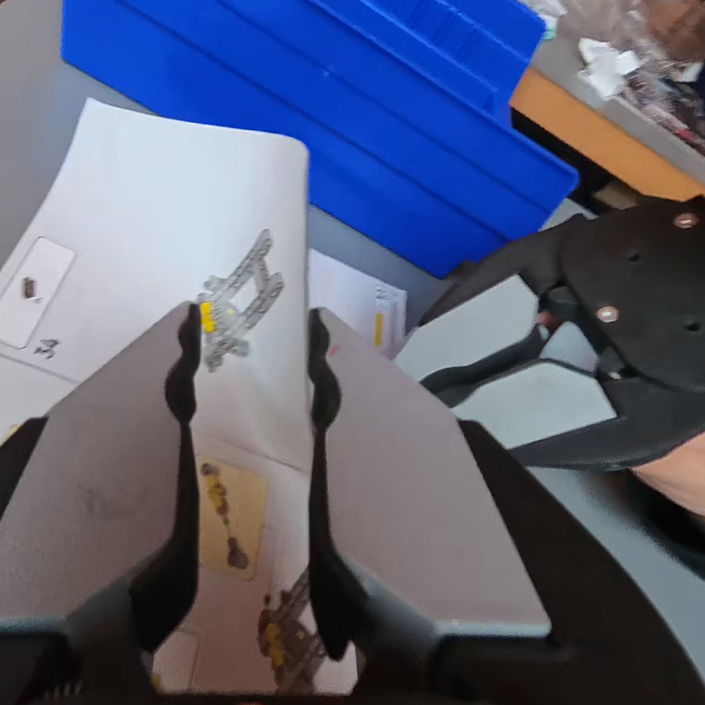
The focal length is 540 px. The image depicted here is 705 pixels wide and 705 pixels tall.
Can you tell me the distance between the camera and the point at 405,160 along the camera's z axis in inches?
11.99

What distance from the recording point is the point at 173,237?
25.9 centimetres

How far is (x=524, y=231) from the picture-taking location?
329 millimetres

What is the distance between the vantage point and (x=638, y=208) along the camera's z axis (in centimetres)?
21.5

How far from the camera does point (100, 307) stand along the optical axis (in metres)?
0.216

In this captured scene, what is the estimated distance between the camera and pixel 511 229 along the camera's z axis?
1.080 feet

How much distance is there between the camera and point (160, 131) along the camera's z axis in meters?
0.290

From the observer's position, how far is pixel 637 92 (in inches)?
23.80

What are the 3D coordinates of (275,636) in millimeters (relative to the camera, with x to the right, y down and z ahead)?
(-29, 100, 188)

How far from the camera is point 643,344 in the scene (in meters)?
0.194
